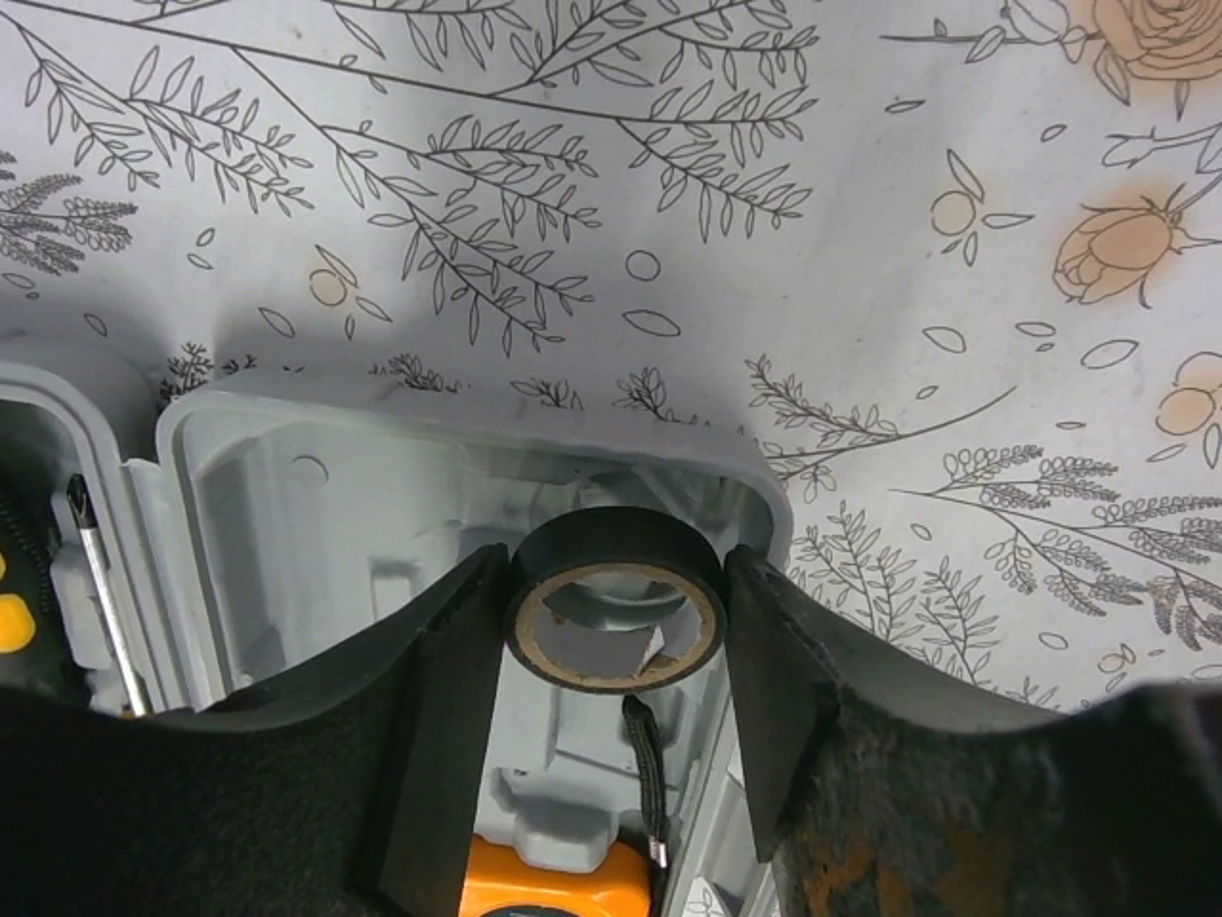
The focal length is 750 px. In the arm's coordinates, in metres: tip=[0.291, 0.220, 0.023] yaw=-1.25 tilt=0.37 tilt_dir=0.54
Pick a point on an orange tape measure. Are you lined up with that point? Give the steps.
Orange tape measure: at (503, 887)
Where the gripper would land: (620, 518)
Offset right in the picture ≈ -0.031 m
Offset up in the picture ≈ -0.108 m
Picture right, in the arm's axes = (cos(yaw), sin(yaw)) = (cos(-1.25), sin(-1.25)) = (0.315, -0.949)
Picture up, in the arm's axes = (-sin(yaw), cos(yaw)) = (0.949, 0.315)
Move = offset right × picture right + offset up × picture up = -0.031 × (0.315, -0.949) + (-0.108) × (0.949, 0.315) = (-0.112, -0.005) m
Goal = tip + move = (0.291, 0.220) + (-0.112, -0.005) = (0.179, 0.215) m
Length of the move = √((-0.112)² + (-0.005)²) = 0.112 m
Lined up (within 0.02 m)? 0.112 ≥ 0.02, so no
